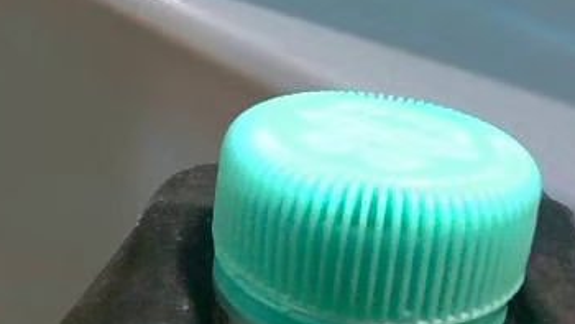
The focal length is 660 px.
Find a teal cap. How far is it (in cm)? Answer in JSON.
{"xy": [377, 214], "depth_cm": 5.8}
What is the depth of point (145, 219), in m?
0.074
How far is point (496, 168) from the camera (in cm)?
6.4
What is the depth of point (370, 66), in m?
0.134
